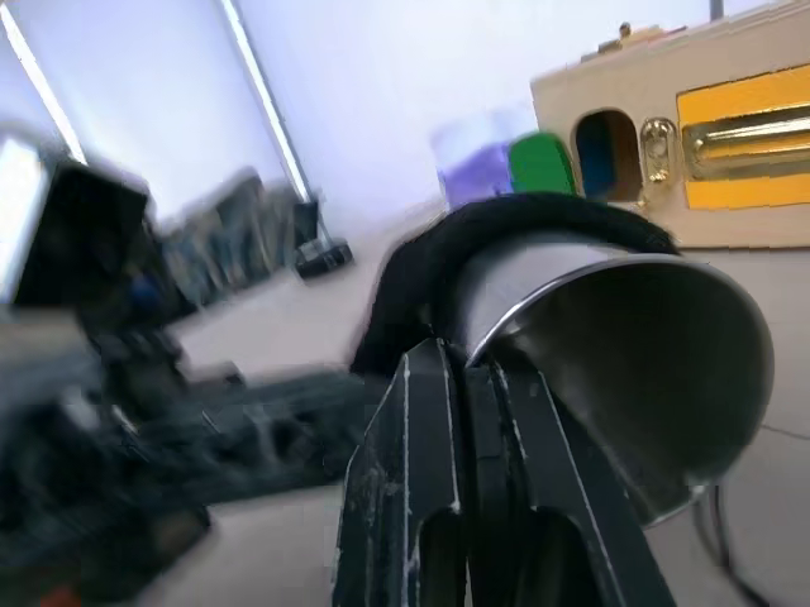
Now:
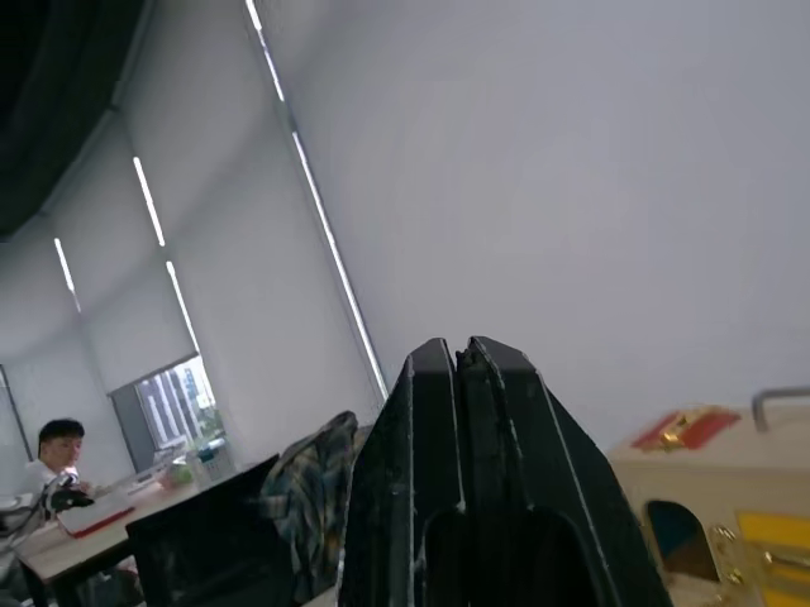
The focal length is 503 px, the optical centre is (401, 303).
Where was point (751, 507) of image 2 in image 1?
[695, 82]
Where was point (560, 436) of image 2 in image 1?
on the gripper
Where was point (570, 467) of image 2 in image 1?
on the gripper
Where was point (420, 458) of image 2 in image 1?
on the gripper
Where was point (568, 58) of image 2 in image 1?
out of view
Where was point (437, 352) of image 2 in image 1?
on the gripper
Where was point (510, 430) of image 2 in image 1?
on the gripper
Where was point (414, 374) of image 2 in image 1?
on the gripper
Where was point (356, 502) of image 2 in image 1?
on the gripper
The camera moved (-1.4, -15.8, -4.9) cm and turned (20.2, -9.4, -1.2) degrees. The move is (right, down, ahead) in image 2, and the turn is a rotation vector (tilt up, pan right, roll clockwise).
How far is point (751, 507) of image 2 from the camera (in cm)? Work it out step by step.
Same point in image 1: (695, 82)
Lens distortion: small
With the camera's turn undone = (695, 82) rotated by (-20.2, 9.4, 1.2) degrees = (788, 266)
Parallax in y = 266 - 507 = -241 px
Pixels from centre = 266 - 303 = -37 px
Depth = (focal length × move down - pixels from centre × move ahead) / parallax = (503 × (-15.8) - (-37) × (-4.9)) / (-241) = (-7947.4 - 181.3) / (-241) = -8128.7 / (-241) = 33.7 cm
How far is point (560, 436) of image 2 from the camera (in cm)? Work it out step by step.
Same point in image 1: it moves with the camera, so can't triangulate
Estimated depth ≈ 6.7 cm
